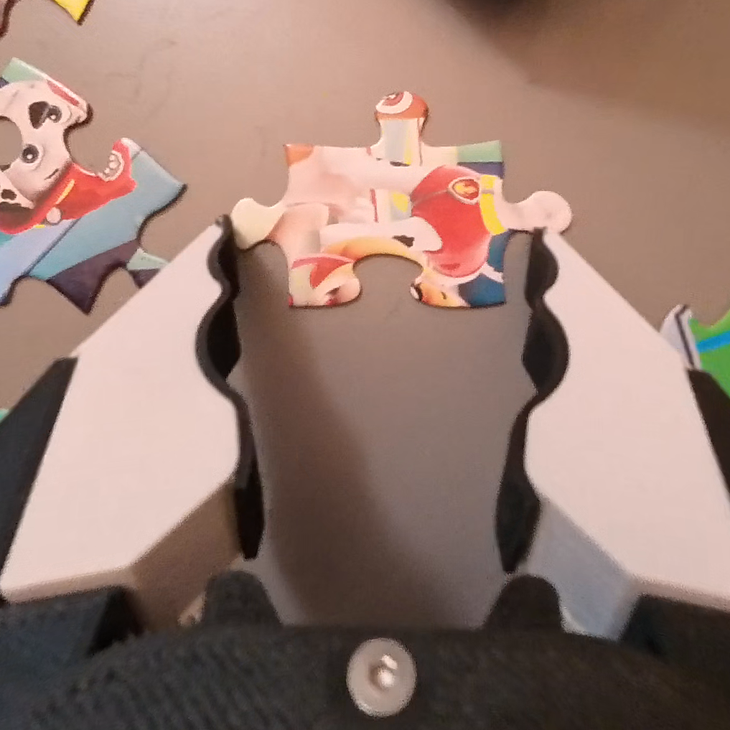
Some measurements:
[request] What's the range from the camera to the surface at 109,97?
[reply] 150 mm
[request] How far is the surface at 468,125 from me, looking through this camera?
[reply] 146 mm
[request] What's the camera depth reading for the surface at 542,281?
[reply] 122 mm
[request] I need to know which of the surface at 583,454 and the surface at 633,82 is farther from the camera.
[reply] the surface at 633,82
